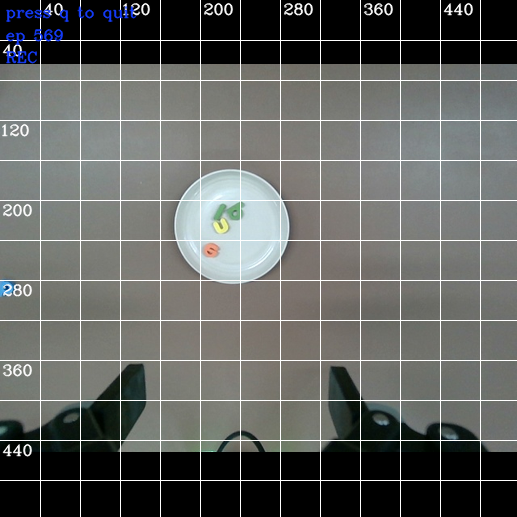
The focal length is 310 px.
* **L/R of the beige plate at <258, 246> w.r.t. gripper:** right
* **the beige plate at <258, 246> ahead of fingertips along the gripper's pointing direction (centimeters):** 41.3
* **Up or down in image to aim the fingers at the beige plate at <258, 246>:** up
